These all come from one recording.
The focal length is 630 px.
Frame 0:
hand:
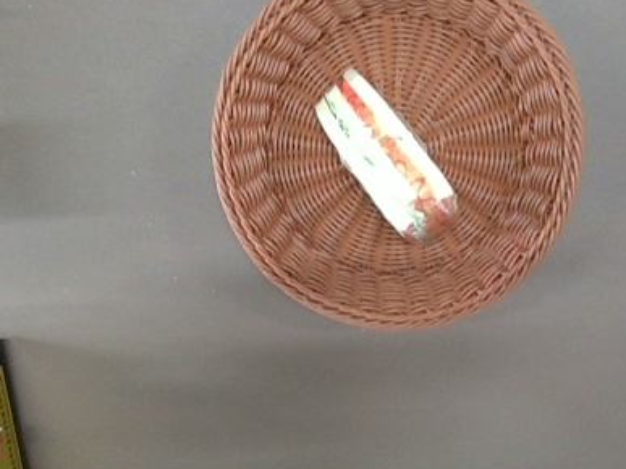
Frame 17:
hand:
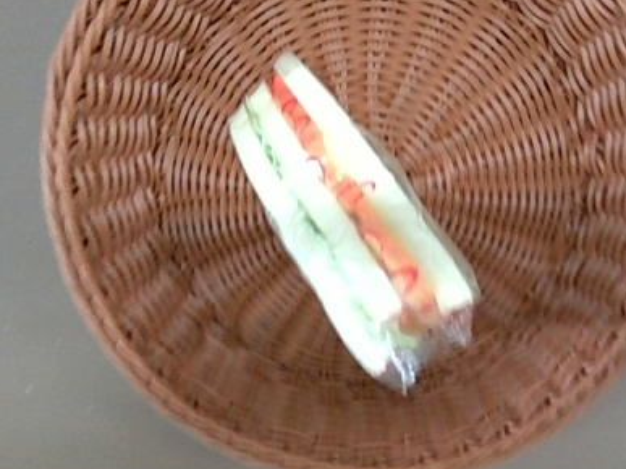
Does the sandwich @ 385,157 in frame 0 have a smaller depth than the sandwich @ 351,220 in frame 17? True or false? False
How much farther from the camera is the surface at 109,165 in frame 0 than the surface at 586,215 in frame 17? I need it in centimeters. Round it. 27 centimetres
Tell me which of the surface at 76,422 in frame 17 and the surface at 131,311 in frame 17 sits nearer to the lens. The surface at 131,311 in frame 17
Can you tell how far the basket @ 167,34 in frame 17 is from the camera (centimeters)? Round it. 30 centimetres
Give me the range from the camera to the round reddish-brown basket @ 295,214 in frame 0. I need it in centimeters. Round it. 56 centimetres
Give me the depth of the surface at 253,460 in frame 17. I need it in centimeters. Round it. 31 centimetres
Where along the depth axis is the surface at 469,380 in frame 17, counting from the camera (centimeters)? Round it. 33 centimetres
